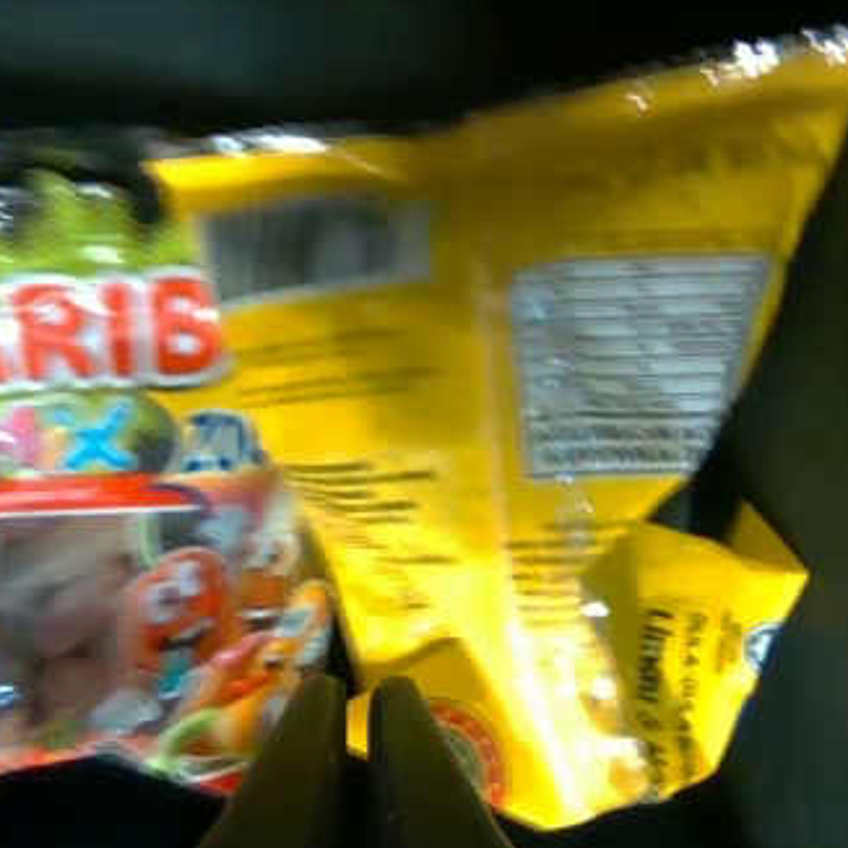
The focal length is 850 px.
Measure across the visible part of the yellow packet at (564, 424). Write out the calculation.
Actual size ≈ 12.3 cm
Edge pixels: (508, 108), (632, 799)
Apparent size = √((632 − 508)² + (799 − 108)²) = 702 px
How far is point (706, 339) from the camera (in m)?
0.124
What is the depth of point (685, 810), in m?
0.189
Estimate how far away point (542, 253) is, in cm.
12.4
